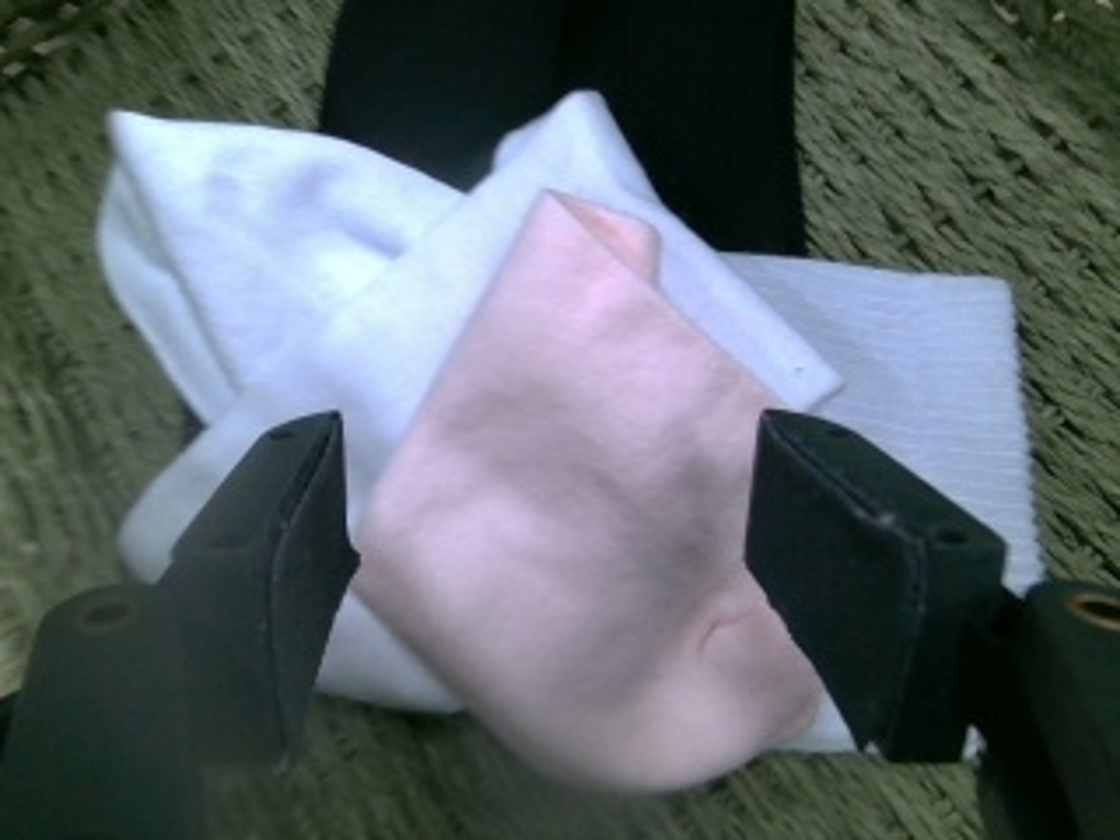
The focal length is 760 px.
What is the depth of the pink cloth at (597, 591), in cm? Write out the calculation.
True size ≈ 8.0 cm
Opposite edges: (511, 743), (731, 360)
Size in the image = √((731 - 511)² + (743 - 360)²) = 442 px
Distance = focal length · true size / size in the image = 760 · 8.0 / 442 = 13.8 cm
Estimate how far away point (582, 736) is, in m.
0.14
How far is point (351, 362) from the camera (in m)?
0.16
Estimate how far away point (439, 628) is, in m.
0.14
